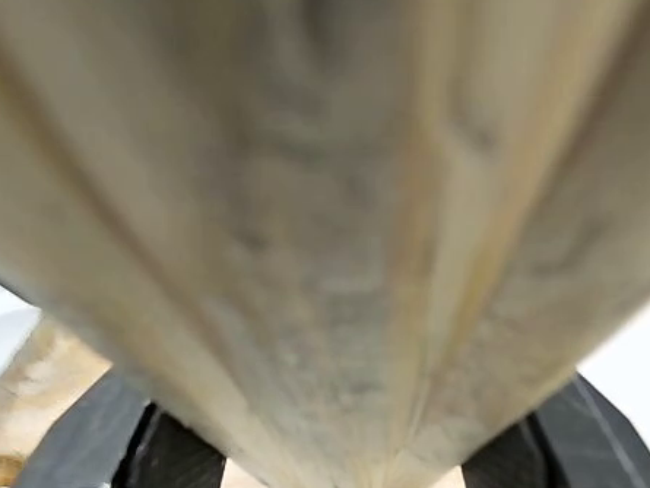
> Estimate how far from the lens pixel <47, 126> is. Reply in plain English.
Estimated at 1.6 inches.
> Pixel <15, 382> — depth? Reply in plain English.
Close to 6.8 inches.
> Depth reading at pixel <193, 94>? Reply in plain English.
Roughly 1.5 inches from the viewpoint.
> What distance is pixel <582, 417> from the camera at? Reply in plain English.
2.3 inches or so.
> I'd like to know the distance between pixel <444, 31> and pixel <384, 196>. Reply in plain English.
Roughly 0.6 inches.
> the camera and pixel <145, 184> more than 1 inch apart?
Yes
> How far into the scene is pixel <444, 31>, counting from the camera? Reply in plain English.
It's about 1.4 inches away.
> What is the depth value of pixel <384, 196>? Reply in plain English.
The depth is 1.7 inches.
